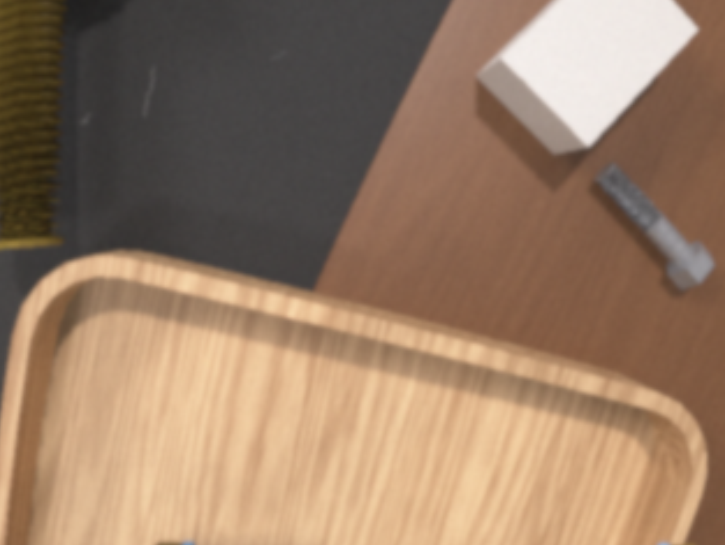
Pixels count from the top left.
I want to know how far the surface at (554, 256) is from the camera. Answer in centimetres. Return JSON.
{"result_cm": 21.3}
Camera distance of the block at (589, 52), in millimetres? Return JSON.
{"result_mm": 183}
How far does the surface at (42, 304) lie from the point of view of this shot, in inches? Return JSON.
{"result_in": 6.8}
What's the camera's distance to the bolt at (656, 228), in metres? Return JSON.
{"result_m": 0.205}
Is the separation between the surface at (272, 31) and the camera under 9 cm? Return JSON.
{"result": false}
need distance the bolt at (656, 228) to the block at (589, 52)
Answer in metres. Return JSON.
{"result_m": 0.054}
